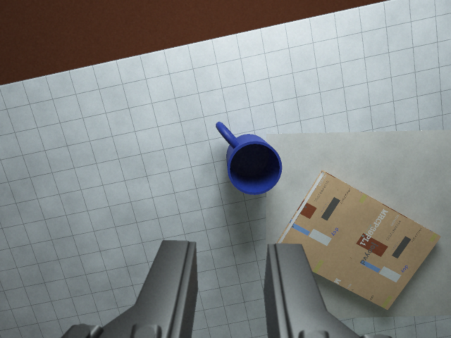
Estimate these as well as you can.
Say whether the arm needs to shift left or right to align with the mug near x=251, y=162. right
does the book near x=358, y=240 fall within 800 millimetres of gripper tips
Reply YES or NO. YES
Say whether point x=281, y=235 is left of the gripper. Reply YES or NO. NO
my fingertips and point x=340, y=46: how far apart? 41.9 centimetres
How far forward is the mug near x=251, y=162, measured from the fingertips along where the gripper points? 33.9 centimetres
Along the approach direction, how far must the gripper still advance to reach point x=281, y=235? 31.3 centimetres
